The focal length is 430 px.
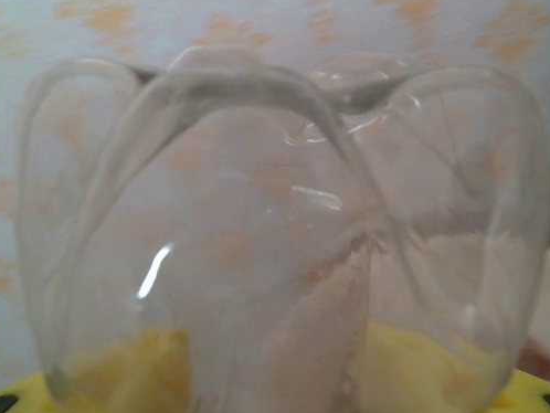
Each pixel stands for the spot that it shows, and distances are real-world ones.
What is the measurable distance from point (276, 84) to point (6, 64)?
19.5 cm

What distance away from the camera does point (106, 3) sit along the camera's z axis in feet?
0.932

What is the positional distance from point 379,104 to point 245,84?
0.113 metres

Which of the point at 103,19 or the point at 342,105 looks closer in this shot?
the point at 103,19

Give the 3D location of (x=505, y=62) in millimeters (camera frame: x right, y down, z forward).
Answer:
(190, -119, 346)

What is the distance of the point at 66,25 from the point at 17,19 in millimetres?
31

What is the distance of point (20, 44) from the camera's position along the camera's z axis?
0.957 ft

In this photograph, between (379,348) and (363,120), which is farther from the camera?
(363,120)

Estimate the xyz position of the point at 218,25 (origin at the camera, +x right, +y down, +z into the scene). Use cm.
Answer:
(-4.1, -12.9, 30.2)

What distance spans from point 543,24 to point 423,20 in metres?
0.101

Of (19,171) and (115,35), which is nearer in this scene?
(115,35)

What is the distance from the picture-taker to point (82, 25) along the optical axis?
0.290 meters

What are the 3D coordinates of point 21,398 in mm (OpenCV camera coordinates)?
(-37, 28, 64)

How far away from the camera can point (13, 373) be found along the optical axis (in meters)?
0.493

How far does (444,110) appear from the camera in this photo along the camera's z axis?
35.3 cm

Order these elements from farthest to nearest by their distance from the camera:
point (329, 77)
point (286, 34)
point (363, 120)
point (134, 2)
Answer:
point (363, 120)
point (329, 77)
point (286, 34)
point (134, 2)

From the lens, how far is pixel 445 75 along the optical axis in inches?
13.62

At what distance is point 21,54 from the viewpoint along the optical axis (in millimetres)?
296

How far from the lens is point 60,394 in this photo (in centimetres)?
6.5

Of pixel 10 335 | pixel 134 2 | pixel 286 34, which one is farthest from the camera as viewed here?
pixel 10 335

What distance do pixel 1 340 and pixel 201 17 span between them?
1.306 feet

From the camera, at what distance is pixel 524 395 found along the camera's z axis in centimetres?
6.4
